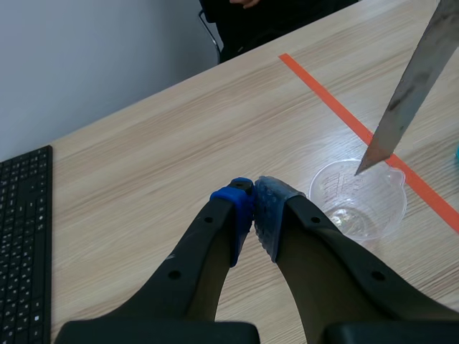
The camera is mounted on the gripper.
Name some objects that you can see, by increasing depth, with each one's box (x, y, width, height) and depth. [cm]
metal blade: [356, 0, 103, 175]; 13.3 cm
orange tape strip: [279, 54, 180, 179]; 33.9 cm
clear plastic measuring cup: [308, 160, 99, 81]; 35.6 cm
black keyboard: [0, 146, 52, 198]; 52.8 cm

